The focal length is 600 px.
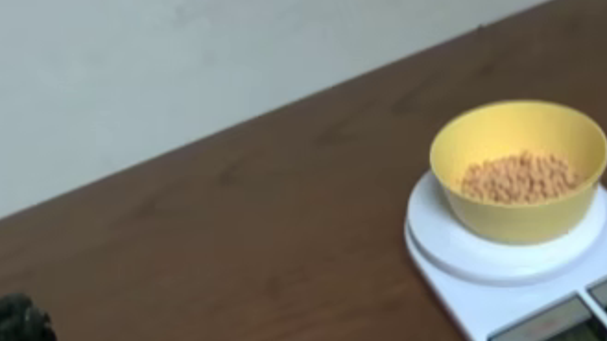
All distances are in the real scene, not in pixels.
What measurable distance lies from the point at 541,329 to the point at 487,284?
0.04m

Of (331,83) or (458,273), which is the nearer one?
(458,273)

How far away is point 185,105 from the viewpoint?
2.240ft

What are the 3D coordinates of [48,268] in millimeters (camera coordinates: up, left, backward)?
(-91, 239, -586)

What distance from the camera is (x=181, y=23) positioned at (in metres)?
0.64

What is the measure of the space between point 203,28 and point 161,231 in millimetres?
222

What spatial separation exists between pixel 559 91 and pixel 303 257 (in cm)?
31.5

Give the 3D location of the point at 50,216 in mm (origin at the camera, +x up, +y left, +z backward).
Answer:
(-48, 268, -658)

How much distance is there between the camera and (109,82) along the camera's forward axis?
645 mm

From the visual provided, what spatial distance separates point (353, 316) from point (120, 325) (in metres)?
0.19

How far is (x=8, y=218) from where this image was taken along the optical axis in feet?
2.23

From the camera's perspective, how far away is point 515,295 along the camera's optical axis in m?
0.38

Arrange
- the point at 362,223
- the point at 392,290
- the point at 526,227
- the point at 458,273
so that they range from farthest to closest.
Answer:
the point at 362,223 > the point at 392,290 > the point at 458,273 > the point at 526,227

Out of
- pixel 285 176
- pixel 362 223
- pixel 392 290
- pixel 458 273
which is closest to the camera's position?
pixel 458 273

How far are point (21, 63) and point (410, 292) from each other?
1.455 feet

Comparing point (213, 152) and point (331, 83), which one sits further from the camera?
point (331, 83)

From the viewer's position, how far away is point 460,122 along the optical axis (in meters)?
0.45

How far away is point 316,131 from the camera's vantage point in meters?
0.66

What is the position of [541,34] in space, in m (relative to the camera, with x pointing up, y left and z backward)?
(0.165, -0.289, -0.700)

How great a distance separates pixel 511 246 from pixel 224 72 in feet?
1.30

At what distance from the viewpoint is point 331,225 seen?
52.5 cm

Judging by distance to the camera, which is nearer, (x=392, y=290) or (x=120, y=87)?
(x=392, y=290)

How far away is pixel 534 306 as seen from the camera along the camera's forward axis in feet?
1.23
